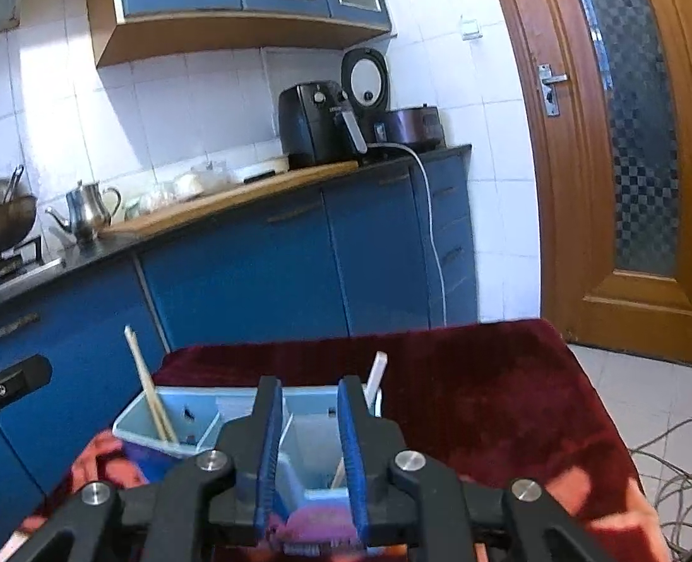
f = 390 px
how far away is pixel column 504, row 144 from the camera in this shot
Roughly 129.7 cm

Pixel column 67, row 86 — depth?
Roughly 82.2 cm

At what distance from the camera does pixel column 305, row 29 appear?
Roughly 117.5 cm

For this image, determine the depth of pixel column 329, row 477.
Roughly 27.4 cm

Compute the depth of pixel column 516, row 310 in camera coordinates.
Roughly 151.2 cm

Distance of pixel column 149, row 89 relative to pixel column 504, row 144?
Roughly 124.7 cm

Identify whichever of pixel column 149, row 89 and pixel column 25, row 340 lies farther from the camera.
Pixel column 149, row 89

